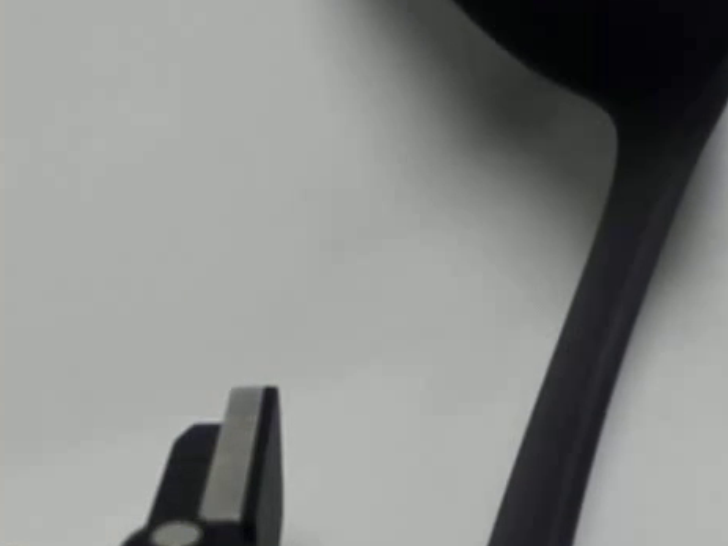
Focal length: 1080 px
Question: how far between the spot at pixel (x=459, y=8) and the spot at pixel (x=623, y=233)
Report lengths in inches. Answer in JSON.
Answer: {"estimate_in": 2.5}

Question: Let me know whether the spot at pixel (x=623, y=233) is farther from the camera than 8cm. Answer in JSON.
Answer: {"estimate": true}

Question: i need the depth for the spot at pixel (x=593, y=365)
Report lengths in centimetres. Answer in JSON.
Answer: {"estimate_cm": 15.8}

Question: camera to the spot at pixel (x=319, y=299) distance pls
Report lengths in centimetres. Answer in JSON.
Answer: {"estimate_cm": 20.0}

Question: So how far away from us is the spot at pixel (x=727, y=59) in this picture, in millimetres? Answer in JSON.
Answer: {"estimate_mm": 144}

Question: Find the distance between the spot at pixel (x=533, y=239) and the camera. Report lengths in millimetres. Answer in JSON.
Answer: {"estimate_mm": 190}

